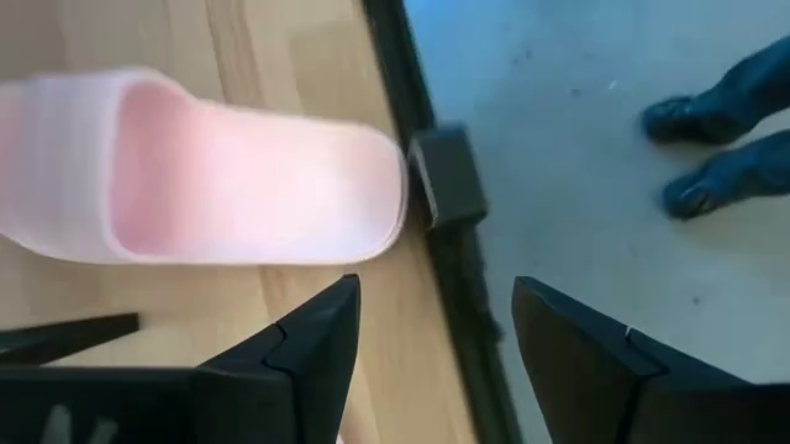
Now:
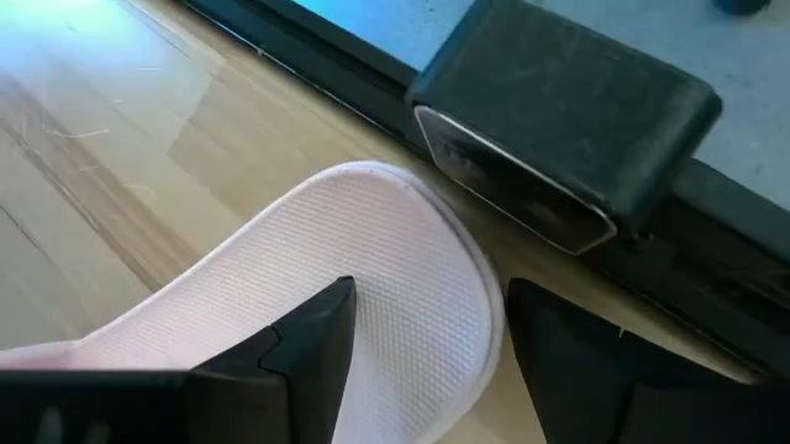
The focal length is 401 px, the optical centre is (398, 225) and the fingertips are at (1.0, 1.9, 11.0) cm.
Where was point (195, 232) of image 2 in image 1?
[270, 85]
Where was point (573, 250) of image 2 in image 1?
[425, 228]
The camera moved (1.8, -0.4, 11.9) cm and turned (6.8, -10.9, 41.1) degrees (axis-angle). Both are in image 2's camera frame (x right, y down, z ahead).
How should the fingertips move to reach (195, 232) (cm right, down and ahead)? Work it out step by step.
Same point in image 1: (270, 85)
Lens distortion: small
Without the rotation = (270, 85) rotated by (-6.8, 10.9, -41.1) degrees = (307, 222)
Parallax in x = 307 - 195 = 112 px
Pixels from centre = 307 - 398 = -91 px
Depth = (focal length · move right - pixels from centre · move ahead) / parallax = (401 · 1.8 - (-91) · 11.9) / 112 = (721.8 - (-1082.9)) / 112 = 1804.7 / 112 = 16.1 cm
Right of the camera = (x - centre x) · depth / focal length = (195 - 398) · 16.1 / 401 = -8.2 cm
Down from the camera = (y - centre y) · depth / focal length = (232 - 225) · 16.1 / 401 = 0.3 cm
From the fingertips = (right, down, depth) - fingertips = (-8.2, 0.3, 16.1) - (1.0, 1.9, 11.0) = (-9.2, -1.6, 5.1) cm
Is that point where the fingertips would close? no
